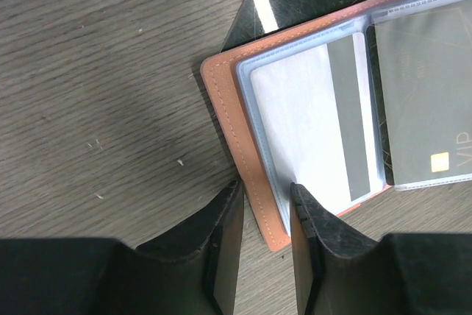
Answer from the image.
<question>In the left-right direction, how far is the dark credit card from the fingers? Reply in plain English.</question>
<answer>I need to move sideways to line up with the dark credit card, and the move is 7.8 centimetres to the right.</answer>
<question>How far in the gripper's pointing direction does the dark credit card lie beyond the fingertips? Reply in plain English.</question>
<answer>Depth-wise, along the approach, the dark credit card lies in front of the fingers by 3.1 centimetres.</answer>
